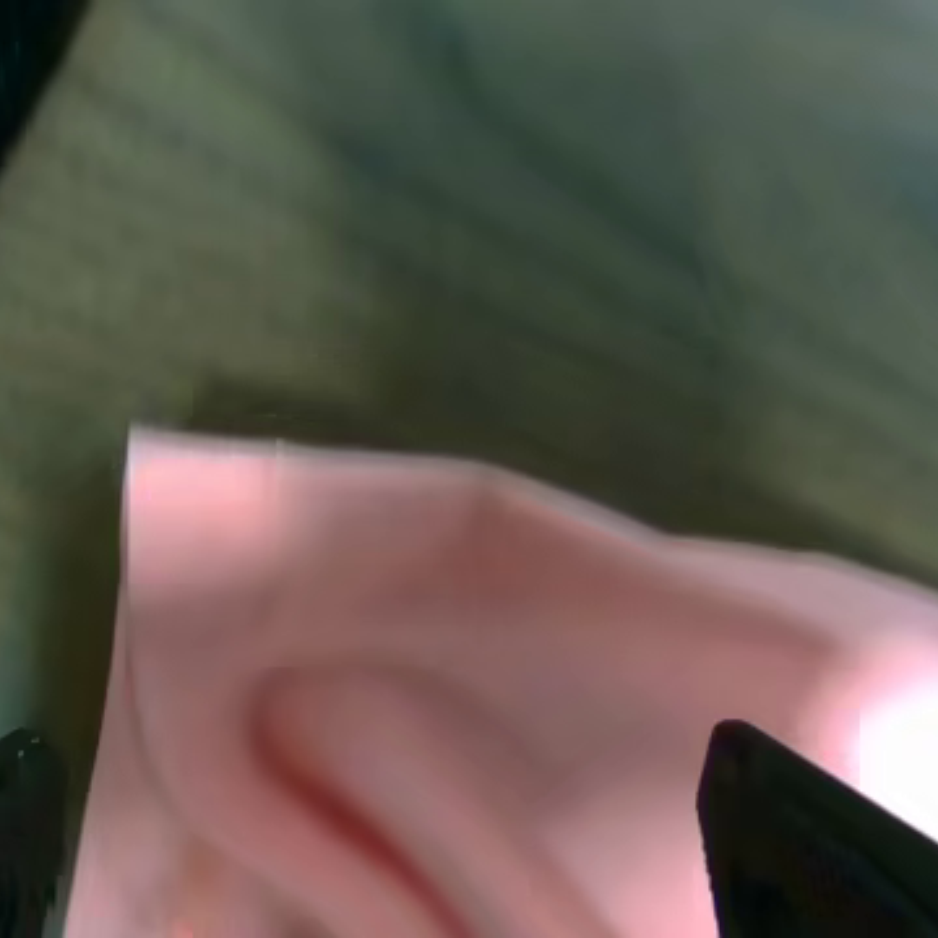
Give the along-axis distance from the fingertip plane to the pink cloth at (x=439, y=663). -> I'd say 31 millimeters.
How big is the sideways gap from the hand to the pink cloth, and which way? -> Roughly 12 millimeters to the right.
